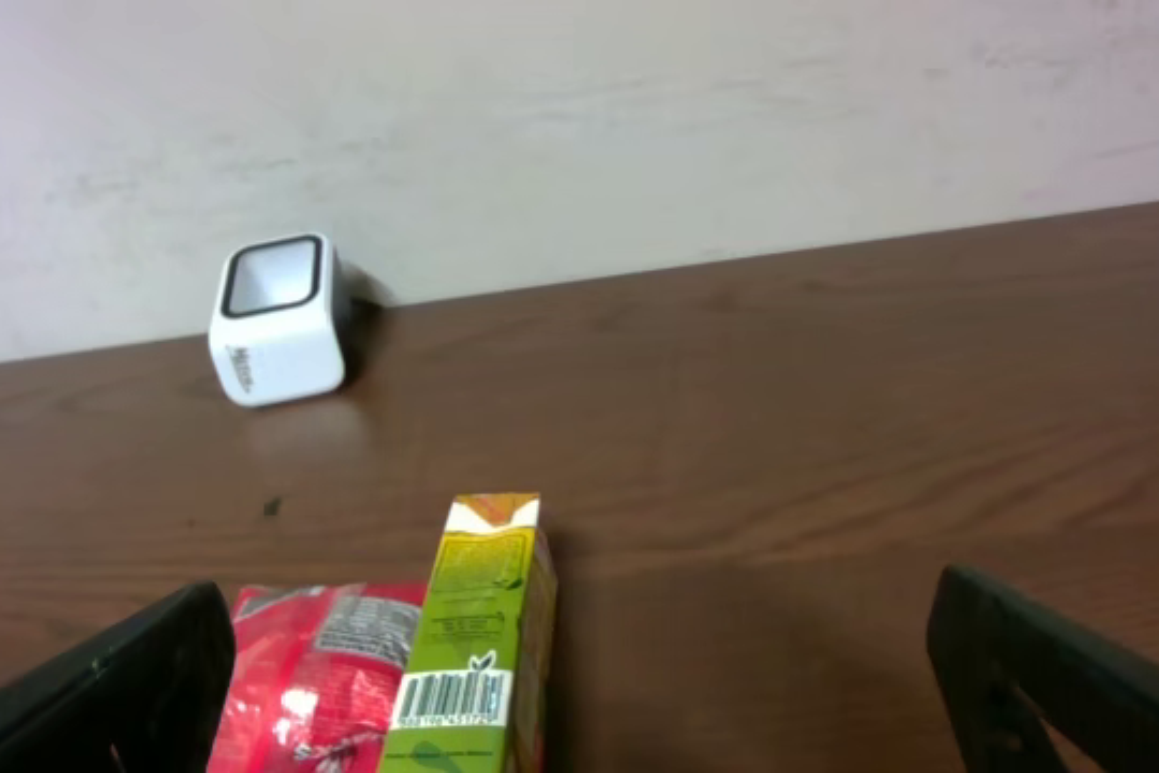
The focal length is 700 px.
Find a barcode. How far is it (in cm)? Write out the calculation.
Position in the image: (451, 698)
Opposite edges: (400, 698), (507, 698)
Size in pixels = 507 − 400 = 107 px
Physical size ≈ 3.4 cm
Depth = focal length × physical size ÷ size in pixels = 700 × 3.4 ÷ 107 = 22.2 cm
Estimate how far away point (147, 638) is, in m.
0.078
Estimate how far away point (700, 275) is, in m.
0.590
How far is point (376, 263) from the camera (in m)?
0.612
